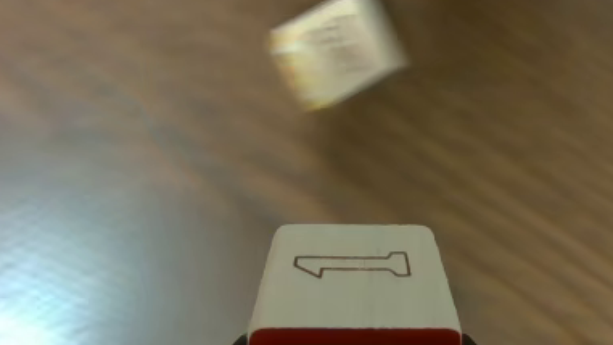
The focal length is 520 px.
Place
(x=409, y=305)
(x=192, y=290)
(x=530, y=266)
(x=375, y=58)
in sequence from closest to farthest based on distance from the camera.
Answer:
1. (x=409, y=305)
2. (x=375, y=58)
3. (x=192, y=290)
4. (x=530, y=266)

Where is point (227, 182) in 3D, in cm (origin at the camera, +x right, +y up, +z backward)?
(-3.0, -0.4, -20.5)

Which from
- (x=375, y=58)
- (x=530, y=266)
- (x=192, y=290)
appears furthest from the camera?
(x=530, y=266)

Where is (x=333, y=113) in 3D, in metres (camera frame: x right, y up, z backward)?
(0.011, 0.023, -0.209)

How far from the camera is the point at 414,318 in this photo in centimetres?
7.1

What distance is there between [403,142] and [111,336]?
13.6cm

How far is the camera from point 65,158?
0.643 feet

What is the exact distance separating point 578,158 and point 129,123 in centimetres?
19.0

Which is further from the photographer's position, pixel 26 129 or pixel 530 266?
pixel 530 266

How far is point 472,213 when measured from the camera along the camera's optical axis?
221 mm

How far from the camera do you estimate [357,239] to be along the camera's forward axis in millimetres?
90

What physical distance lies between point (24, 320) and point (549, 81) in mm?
231

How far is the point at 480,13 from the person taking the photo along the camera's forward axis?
21.5 cm

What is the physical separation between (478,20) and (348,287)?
0.173 metres

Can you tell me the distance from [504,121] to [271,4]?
109 mm

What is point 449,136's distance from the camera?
217 millimetres

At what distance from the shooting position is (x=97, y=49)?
195mm

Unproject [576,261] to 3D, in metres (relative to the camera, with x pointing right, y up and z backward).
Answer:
(0.125, -0.041, -0.231)

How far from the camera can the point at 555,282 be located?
0.754 ft

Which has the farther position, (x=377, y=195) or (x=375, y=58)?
(x=377, y=195)

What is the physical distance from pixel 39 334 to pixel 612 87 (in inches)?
10.17

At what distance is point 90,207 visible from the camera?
19.9cm

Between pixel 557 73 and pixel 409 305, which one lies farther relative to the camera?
pixel 557 73
